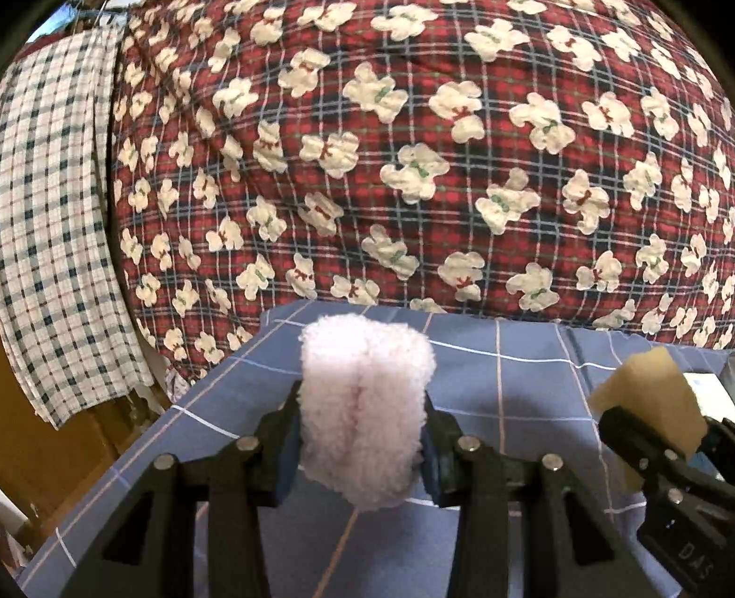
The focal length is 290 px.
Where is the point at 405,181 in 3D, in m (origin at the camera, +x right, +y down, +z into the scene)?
(0.044, -0.134, 0.306)

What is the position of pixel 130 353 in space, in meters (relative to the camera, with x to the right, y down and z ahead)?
(-0.584, 0.124, 0.520)

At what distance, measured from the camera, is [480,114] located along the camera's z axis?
24.8 cm

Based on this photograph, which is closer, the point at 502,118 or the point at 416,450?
the point at 416,450

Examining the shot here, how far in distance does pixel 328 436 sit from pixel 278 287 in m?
0.41

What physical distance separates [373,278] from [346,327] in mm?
287

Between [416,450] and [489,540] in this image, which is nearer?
[489,540]

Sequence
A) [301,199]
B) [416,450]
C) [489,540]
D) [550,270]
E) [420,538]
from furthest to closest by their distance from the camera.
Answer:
[301,199]
[550,270]
[420,538]
[416,450]
[489,540]

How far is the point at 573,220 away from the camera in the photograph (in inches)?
10.46

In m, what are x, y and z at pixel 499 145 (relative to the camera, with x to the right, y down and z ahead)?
(0.143, -0.168, 0.256)

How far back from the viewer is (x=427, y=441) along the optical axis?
8.1cm

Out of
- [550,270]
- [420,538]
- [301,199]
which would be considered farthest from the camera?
[301,199]

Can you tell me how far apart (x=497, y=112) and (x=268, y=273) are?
1.354 feet

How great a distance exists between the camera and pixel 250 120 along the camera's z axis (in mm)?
312

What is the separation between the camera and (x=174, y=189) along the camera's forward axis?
0.42 metres

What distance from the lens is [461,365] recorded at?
0.28 metres

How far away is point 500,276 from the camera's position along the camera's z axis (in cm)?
32.9

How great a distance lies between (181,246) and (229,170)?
187mm

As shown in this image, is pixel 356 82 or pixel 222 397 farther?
pixel 356 82

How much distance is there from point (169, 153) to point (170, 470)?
0.58 metres

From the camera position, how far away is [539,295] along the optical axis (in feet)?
1.06

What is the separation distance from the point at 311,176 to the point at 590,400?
40.0 cm

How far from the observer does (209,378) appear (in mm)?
258
